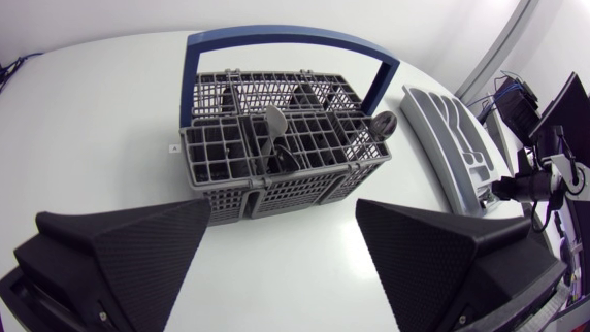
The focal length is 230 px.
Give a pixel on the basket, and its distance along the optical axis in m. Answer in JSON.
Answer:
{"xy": [271, 163], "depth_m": 0.214}

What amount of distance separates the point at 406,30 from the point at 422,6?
0.385 feet

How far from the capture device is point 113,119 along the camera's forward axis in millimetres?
300

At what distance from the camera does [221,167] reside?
19.6cm

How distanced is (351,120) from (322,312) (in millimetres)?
243

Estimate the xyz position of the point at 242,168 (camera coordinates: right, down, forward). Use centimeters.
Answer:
(-4.5, 0.3, 19.8)

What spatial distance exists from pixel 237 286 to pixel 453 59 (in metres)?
1.248

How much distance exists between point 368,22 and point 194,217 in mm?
780

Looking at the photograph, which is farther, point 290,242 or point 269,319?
point 290,242

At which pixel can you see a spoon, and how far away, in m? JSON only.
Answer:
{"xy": [275, 122], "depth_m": 0.213}

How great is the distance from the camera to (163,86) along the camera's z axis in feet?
1.203

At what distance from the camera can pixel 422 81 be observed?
27.47 inches

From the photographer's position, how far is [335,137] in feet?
0.802

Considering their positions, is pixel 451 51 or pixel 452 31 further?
pixel 451 51

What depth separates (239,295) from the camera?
24.0 cm

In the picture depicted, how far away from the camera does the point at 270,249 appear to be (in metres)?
0.283

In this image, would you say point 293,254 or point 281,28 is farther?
point 293,254

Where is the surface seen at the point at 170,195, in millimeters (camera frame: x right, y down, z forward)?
(-163, 42, 277)

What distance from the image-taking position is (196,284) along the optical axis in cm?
23.1
